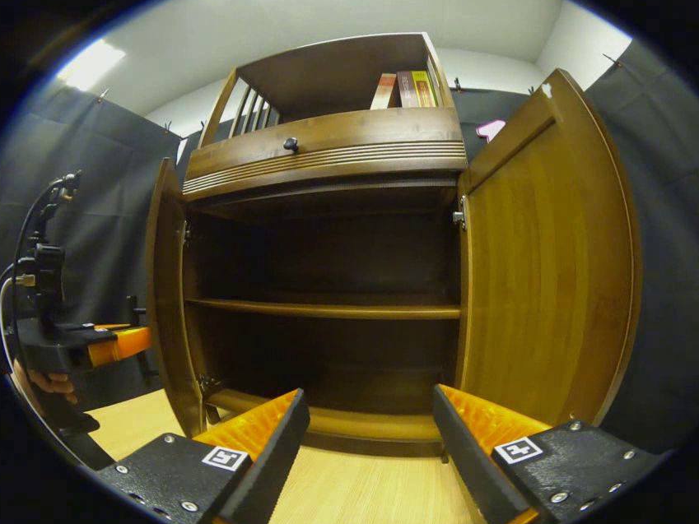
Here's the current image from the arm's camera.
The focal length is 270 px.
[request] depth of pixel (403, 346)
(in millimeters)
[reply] Close to 771 mm.
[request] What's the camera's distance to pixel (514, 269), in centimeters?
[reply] 19.7 cm or so.
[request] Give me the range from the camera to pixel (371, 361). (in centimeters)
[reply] Depth: 79.3 cm.
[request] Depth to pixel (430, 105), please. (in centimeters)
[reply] 51.0 cm or so.
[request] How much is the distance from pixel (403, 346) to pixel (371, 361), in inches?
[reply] Estimated: 4.7 in.
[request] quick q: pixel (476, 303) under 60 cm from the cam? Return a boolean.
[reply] true
